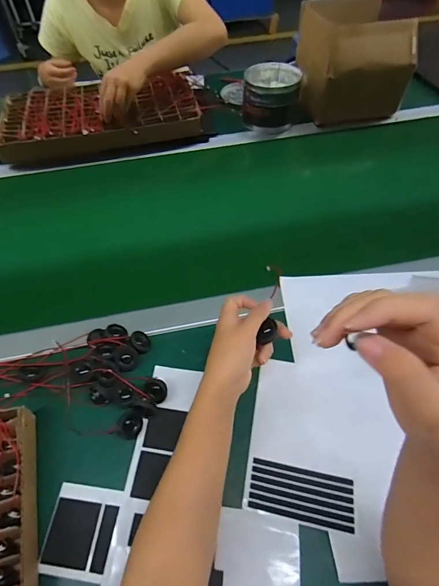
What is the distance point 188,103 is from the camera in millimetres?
792

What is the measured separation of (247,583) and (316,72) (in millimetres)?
889

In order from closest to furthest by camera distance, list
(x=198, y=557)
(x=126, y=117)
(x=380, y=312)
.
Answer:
1. (x=380, y=312)
2. (x=198, y=557)
3. (x=126, y=117)

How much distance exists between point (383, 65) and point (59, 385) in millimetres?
879

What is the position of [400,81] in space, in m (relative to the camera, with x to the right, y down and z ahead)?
(0.391, -0.461, 0.789)

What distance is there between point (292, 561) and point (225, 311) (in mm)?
265

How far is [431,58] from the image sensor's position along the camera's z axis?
132.2cm

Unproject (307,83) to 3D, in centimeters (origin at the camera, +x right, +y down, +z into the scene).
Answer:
(20.2, -48.4, 82.4)

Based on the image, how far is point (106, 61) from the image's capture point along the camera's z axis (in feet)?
3.306

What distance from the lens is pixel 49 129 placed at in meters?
0.739

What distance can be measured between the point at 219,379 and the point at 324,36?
723 mm

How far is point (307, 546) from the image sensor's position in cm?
37.7

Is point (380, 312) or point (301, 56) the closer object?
point (380, 312)

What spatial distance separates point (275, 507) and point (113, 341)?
0.929 feet

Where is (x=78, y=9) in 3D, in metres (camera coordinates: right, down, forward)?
(-0.378, -0.758, 0.916)

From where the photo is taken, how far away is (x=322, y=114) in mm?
828

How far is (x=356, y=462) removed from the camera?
1.367 ft

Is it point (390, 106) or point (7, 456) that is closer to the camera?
point (7, 456)

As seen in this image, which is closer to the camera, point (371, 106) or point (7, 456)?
point (7, 456)

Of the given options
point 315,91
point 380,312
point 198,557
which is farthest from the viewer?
point 315,91

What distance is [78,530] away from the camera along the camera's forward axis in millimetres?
376

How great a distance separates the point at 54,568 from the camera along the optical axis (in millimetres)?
358

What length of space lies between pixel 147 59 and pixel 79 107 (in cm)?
20.2
